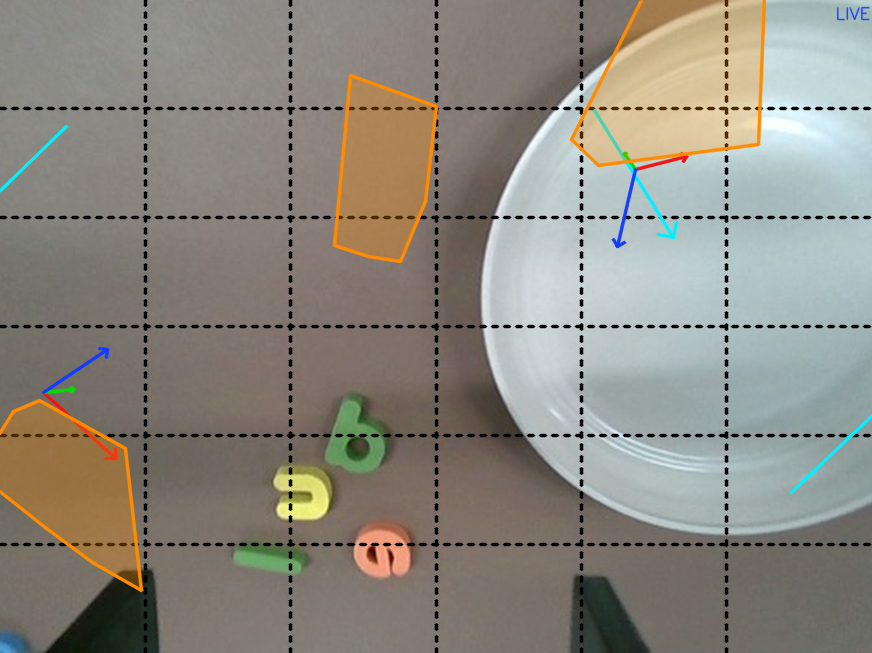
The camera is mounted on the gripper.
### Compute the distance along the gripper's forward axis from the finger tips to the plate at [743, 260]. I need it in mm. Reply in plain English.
Only counting the approach direction, the plate at [743, 260] is forward of the fingertip plane by 112 mm.

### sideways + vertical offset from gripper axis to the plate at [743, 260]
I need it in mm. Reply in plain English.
The gripper is lined up with the plate at [743, 260] once it moves 136 mm to the right and 76 mm up.

